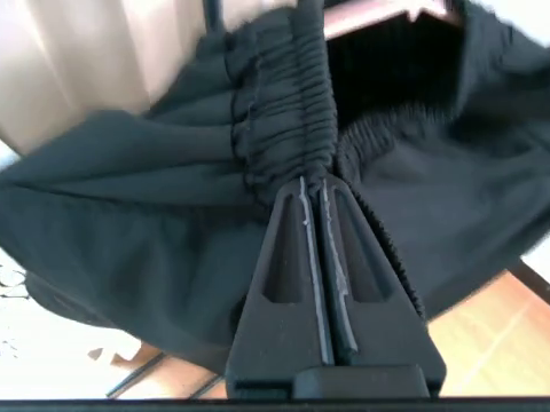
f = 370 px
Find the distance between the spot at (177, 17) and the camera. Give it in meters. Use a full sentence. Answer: The spot at (177, 17) appears at a camera distance of 0.612 meters.
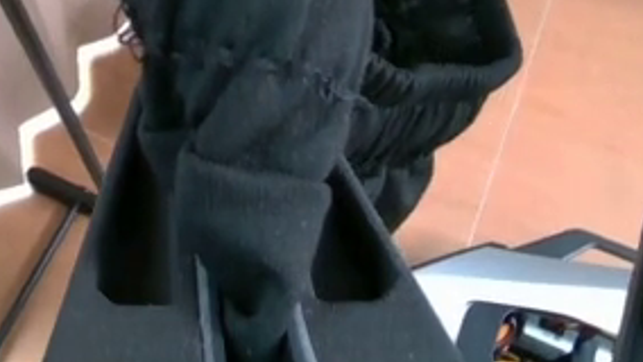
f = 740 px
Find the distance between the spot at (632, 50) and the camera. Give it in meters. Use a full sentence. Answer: The spot at (632, 50) appears at a camera distance of 1.549 meters.
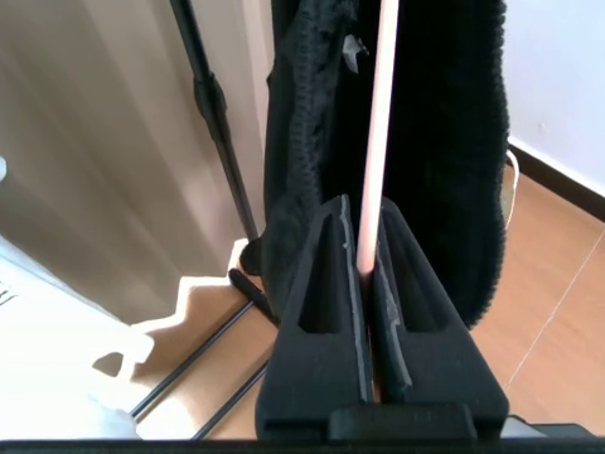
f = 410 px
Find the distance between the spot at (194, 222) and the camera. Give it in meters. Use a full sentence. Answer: The spot at (194, 222) appears at a camera distance of 0.979 meters.
